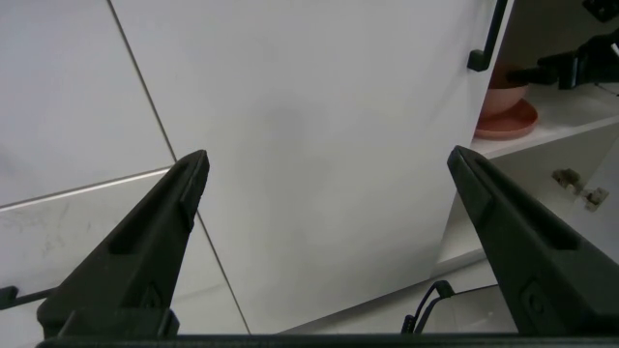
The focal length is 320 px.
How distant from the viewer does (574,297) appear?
71 millimetres

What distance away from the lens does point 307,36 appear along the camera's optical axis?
0.28 metres

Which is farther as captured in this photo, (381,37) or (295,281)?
(295,281)

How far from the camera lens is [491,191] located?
4.12 inches

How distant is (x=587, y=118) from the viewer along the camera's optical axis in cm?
56.6

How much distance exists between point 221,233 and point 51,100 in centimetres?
21.1

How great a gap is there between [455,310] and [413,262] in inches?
4.33

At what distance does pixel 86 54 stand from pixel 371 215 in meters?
0.38

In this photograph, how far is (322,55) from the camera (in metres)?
0.30

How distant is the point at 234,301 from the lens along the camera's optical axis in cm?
47.6

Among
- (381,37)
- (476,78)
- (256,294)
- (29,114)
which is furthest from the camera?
(256,294)

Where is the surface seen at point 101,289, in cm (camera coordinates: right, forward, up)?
(-4.6, 6.9, -2.4)

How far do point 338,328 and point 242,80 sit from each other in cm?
59.2

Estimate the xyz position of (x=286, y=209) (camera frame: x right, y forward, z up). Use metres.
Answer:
(-0.030, 0.400, -0.038)

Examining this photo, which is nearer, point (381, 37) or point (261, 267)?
point (381, 37)

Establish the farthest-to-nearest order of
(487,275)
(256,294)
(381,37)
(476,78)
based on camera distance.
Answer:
(487,275)
(256,294)
(476,78)
(381,37)

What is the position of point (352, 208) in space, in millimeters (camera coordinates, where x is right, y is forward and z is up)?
(58, 443, -41)

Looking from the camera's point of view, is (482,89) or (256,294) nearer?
(482,89)

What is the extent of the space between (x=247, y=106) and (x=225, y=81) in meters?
0.03

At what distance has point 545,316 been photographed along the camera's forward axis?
0.08 meters

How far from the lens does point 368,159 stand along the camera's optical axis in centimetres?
39.9

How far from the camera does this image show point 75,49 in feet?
0.76

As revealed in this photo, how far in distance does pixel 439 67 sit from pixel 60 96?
36.2cm
